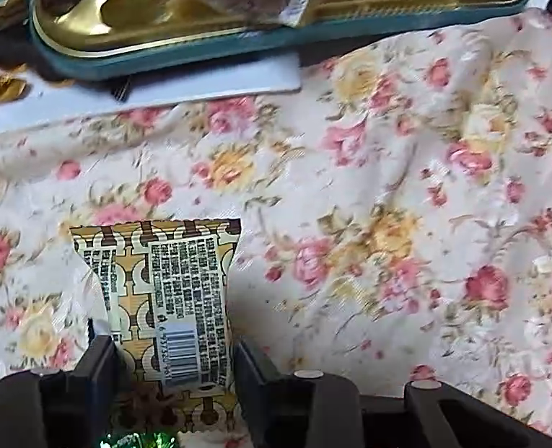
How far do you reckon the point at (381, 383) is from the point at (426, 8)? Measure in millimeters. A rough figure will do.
196 mm.
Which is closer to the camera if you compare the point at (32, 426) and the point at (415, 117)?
The point at (32, 426).
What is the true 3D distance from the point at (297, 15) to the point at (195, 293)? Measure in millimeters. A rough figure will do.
146 mm.
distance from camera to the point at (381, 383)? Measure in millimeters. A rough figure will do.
256 mm.
